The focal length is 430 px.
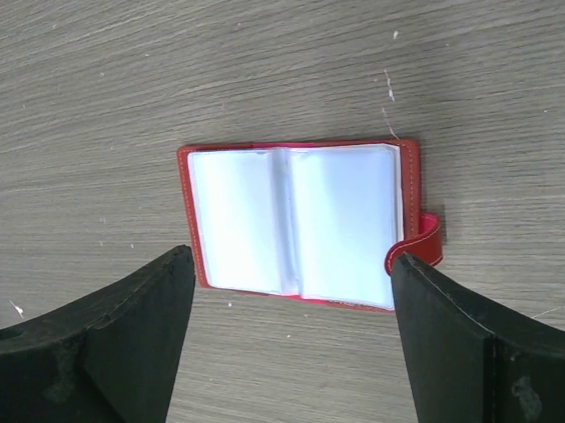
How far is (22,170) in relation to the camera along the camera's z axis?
0.39 metres

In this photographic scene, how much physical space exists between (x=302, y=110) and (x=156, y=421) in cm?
18.6

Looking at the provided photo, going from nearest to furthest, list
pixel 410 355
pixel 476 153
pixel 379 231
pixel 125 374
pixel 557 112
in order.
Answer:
1. pixel 125 374
2. pixel 410 355
3. pixel 557 112
4. pixel 476 153
5. pixel 379 231

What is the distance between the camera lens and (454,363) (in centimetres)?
8.8

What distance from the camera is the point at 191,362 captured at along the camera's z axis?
0.36m

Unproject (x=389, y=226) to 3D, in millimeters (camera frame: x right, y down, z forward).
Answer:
(59, 8, 239)

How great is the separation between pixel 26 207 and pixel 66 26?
0.17 meters

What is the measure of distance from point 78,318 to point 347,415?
263 mm

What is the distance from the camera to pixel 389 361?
27.5cm

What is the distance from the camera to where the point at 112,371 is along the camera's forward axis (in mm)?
86

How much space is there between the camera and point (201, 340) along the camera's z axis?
0.35 meters

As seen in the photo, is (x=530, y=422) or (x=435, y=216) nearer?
(x=530, y=422)

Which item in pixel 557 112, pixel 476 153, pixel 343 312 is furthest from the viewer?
pixel 343 312

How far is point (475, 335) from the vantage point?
0.08 m

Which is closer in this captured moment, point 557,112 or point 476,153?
point 557,112

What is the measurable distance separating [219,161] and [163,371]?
17.5 cm

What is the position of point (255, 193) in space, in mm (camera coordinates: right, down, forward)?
(-16, -11, 271)

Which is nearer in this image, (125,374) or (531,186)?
(125,374)

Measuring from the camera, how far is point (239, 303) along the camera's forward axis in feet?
1.04

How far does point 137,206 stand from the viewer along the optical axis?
33.6 cm

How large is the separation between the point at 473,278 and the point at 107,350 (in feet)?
0.68

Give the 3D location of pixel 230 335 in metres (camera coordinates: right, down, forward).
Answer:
(-0.039, 0.094, 0.330)

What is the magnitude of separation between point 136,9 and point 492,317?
28.7cm
